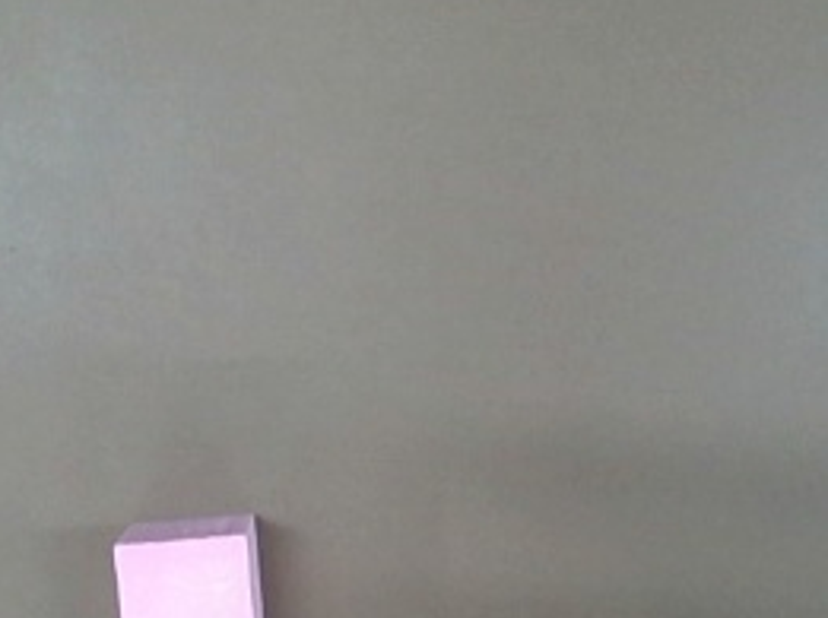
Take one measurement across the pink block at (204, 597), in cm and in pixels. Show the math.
Actual span ≈ 6.0 cm
Edge pixels: (121, 604), (257, 593)
Apparent span = sqrt((257 - 121)^2 + (604 - 593)^2) = 136 px
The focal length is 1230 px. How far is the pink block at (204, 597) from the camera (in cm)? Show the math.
Depth = focal length * actual span / apparent span = 1230 * 6.0 / 136 = 54.3 cm
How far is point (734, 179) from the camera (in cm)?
58.5
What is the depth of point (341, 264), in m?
0.586
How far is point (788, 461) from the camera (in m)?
0.599
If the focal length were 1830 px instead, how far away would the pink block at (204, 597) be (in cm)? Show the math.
Depth = focal length * actual span / apparent span = 1830 * 6.0 / 136 = 80.7 cm
